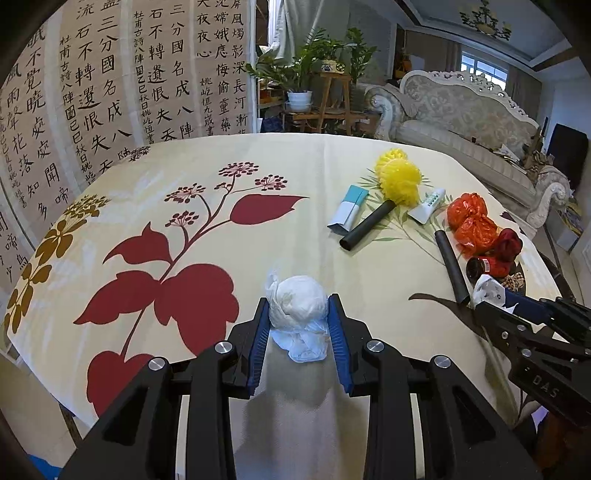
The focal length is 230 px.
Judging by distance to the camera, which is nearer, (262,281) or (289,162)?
(262,281)

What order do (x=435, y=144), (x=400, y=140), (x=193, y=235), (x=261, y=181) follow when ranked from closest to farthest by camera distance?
(x=193, y=235) < (x=261, y=181) < (x=435, y=144) < (x=400, y=140)

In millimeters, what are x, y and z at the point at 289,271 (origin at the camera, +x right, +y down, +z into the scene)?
(-7, 18, 174)

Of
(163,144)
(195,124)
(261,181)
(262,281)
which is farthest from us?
(195,124)

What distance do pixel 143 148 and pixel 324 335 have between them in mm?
569

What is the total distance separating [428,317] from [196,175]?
327mm

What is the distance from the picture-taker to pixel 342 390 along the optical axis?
110 millimetres

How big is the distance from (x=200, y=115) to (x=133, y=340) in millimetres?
1044

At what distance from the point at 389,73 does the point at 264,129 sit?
12.553ft

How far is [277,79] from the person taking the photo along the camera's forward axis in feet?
3.676

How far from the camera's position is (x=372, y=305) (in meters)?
0.154

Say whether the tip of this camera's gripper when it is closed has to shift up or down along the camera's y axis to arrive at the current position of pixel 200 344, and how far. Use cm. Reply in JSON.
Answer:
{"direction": "down", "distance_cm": 2.7}

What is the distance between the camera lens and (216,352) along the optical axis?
73 millimetres

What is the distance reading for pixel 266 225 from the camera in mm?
212

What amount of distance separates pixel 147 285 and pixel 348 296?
6.31 inches

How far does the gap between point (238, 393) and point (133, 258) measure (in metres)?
0.180

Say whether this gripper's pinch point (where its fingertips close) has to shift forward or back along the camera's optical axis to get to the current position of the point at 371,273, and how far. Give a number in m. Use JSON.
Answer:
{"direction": "forward", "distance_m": 0.044}

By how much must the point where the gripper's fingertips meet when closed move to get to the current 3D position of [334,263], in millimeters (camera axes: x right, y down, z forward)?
(29, -23, 51)

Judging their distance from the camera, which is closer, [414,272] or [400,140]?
[414,272]

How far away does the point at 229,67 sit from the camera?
31.02 inches

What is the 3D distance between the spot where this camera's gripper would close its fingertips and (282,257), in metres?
0.062

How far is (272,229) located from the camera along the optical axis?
0.209 meters

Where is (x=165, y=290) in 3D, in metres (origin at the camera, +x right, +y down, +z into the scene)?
(-0.104, 0.033, 0.153)

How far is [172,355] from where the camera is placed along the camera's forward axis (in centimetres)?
11.7

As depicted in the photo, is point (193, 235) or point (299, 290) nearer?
point (299, 290)

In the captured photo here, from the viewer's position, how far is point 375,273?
0.176m

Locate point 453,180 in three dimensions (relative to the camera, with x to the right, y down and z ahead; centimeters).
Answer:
(27.6, -12.0, 32.2)
